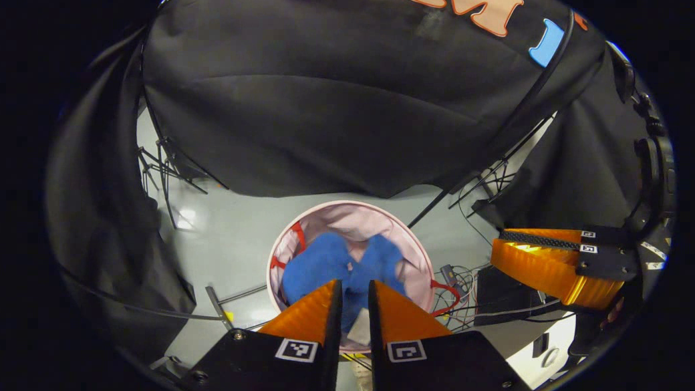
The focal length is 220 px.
Prompt: For this image, is the pale grey floor at pixel 225,236 less than 0.66 m away from the camera?
Response: No

Prompt: Distance from camera to the point at 538,189: does it exceed 0.5 m?
Response: Yes

Prompt: The pale grey floor at pixel 225,236 to the point at 538,189, how far, in m?
Response: 1.350 m

Prompt: Report the depth value at the point at 311,346. (Unit: m)
Response: 0.064 m

Prompt: What's the as-the-crow-flies distance from the point at 204,254 to the point at 311,346, in m?
Response: 0.989 m

Prompt: am i right that the point at 409,349 is further from camera than the point at 182,244
Response: No

Prompt: Tell me how far into the scene the point at 214,214 sits, measured from the camera. (Unit: m)
Response: 0.869 m

Prompt: Would the point at 204,254 be more than 0.5 m from the camera in this shot?
Response: Yes

